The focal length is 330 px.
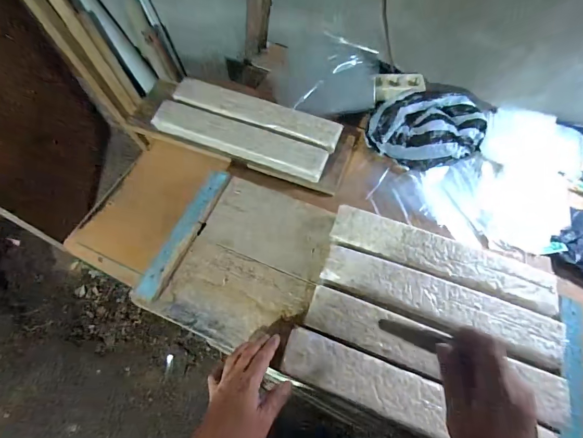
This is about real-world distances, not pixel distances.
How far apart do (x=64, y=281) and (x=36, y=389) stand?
1.562 ft

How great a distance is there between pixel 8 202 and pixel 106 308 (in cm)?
59.2

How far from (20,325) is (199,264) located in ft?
4.469

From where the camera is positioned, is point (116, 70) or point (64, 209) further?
point (64, 209)

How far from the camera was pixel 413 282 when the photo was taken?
1.747 feet

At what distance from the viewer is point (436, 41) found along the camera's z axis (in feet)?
2.545

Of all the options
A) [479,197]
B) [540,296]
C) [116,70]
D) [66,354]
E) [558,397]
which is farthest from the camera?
[66,354]

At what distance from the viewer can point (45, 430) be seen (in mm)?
1256

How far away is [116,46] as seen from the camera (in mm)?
1201

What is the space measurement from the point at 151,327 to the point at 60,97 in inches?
42.68

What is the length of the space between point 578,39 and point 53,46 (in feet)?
5.684

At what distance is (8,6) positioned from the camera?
116.2 cm

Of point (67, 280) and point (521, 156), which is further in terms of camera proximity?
point (67, 280)

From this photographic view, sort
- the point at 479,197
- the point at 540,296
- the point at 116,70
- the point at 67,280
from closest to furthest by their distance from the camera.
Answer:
the point at 540,296 < the point at 479,197 < the point at 116,70 < the point at 67,280

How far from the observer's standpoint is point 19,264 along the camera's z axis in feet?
5.246

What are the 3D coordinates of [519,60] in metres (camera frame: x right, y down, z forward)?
(0.487, -0.339, 0.712)

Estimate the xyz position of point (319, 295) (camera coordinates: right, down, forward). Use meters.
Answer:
(0.044, 0.119, 0.517)

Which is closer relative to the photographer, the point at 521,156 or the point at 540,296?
the point at 540,296

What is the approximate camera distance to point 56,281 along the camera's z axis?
1.574 meters

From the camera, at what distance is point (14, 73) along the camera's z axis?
1.269 meters

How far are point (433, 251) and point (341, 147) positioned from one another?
0.981ft

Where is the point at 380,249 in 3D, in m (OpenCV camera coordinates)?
(0.152, 0.052, 0.567)

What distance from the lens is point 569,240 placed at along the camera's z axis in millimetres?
637
